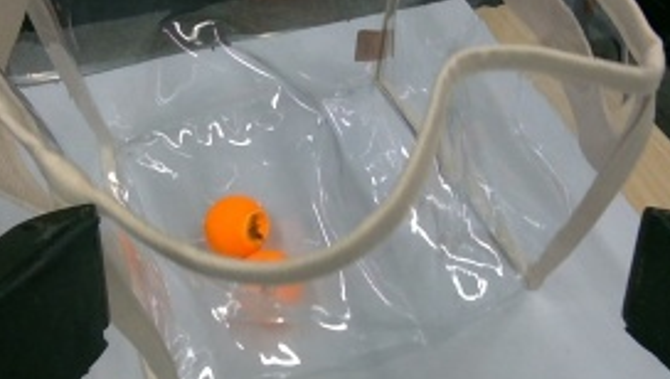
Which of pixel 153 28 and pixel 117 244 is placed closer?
pixel 117 244

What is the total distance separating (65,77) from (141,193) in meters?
0.089

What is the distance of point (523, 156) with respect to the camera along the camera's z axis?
0.412m

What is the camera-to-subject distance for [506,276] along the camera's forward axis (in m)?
0.354

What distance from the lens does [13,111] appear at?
0.133m

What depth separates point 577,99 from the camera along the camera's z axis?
0.230 metres

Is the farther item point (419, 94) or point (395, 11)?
point (419, 94)

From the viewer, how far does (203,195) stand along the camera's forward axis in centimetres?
36.4

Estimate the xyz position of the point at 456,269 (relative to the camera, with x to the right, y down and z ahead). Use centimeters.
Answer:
(8.0, 5.3, 35.4)

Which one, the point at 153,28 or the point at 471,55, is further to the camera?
the point at 153,28

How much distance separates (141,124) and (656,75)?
1.080 feet

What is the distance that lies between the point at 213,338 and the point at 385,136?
0.196 m

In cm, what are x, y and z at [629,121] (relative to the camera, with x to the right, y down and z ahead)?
(10.5, -2.4, 19.3)

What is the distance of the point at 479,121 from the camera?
0.427 meters

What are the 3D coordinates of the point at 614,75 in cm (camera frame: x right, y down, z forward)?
(8.9, -3.6, 17.3)

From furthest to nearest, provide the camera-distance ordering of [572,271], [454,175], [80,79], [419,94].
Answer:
[419,94], [454,175], [572,271], [80,79]

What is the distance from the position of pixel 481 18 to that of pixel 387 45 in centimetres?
15.1

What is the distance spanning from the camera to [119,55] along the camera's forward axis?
1.217 ft

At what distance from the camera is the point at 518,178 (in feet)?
1.310

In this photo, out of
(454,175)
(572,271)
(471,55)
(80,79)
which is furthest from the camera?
(454,175)

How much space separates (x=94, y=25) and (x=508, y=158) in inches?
12.05

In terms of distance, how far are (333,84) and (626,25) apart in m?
0.265

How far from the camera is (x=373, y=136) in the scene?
0.411 metres
